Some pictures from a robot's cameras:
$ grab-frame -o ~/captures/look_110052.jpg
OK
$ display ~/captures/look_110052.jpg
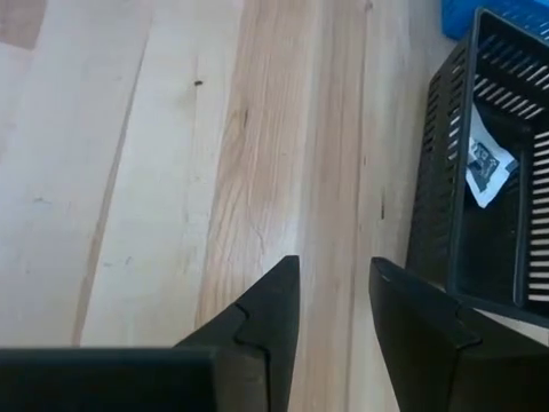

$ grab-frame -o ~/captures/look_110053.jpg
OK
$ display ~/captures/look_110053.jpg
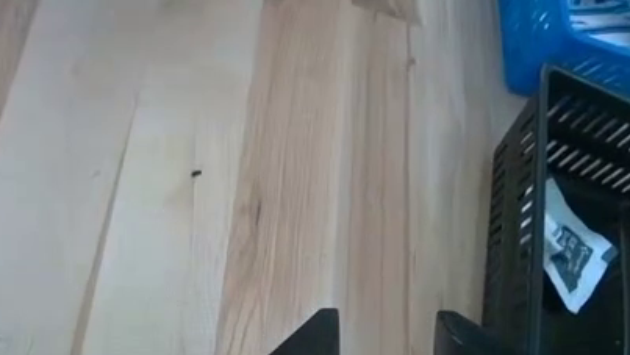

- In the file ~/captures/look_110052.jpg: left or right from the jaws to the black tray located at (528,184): right
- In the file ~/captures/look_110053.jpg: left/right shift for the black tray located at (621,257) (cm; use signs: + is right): 13.3
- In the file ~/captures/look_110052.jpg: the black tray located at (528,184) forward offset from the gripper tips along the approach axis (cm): 13.9
